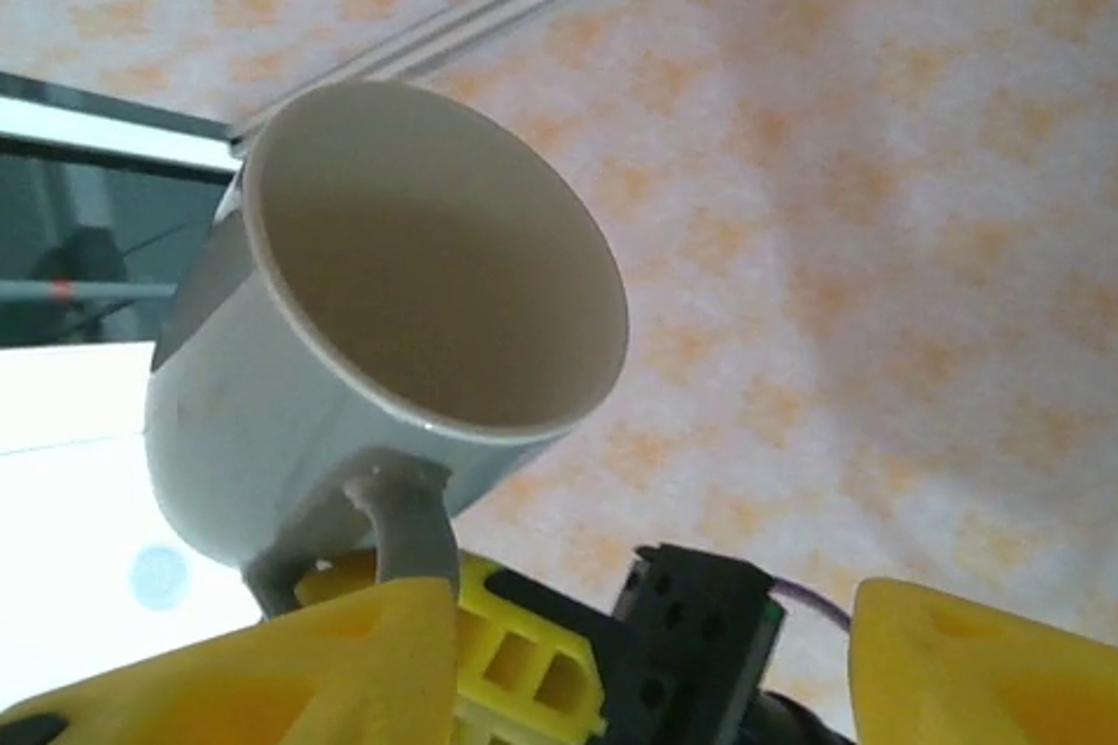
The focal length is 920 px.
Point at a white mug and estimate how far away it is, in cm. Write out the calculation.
Location: (402, 290)
Opposite edges: (282, 561), (502, 128)
Size in the image = √((502 - 282)² + (561 - 128)²) = 486 px
True size ≈ 10.2 cm
Depth = focal length · true size / size in the image = 920 · 10.2 / 486 = 19.3 cm
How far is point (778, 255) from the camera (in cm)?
72.3
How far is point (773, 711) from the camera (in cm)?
22.3
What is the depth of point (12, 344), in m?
2.10
